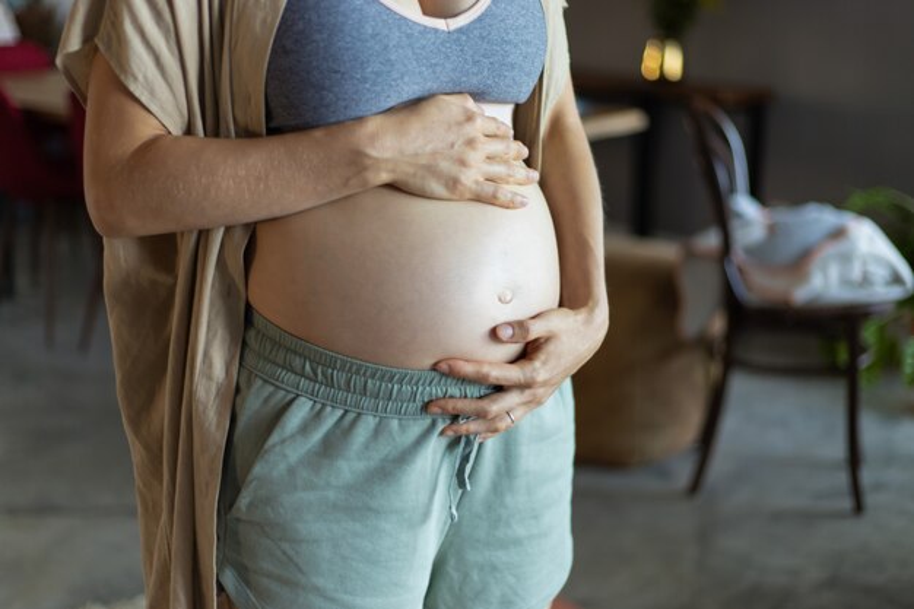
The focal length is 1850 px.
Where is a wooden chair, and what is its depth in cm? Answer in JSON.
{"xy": [758, 314], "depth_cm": 357.3}
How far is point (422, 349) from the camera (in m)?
1.859
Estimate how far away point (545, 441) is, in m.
1.939
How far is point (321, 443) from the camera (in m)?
1.831
